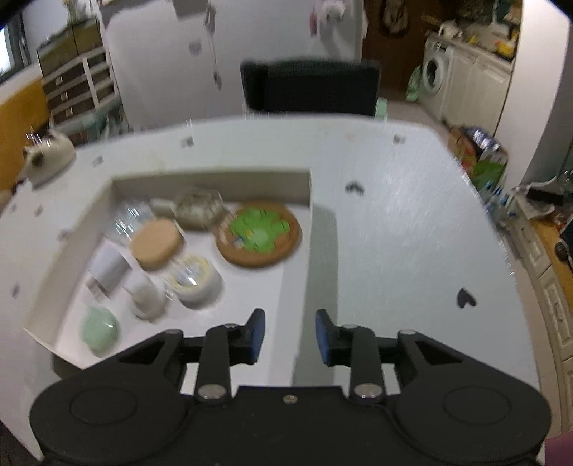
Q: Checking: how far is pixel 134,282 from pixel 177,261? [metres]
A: 0.054 m
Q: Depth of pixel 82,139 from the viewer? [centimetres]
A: 83.0 cm
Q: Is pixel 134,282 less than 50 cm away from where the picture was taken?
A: Yes
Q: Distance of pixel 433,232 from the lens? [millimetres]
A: 304 mm
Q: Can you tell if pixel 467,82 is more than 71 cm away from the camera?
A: Yes
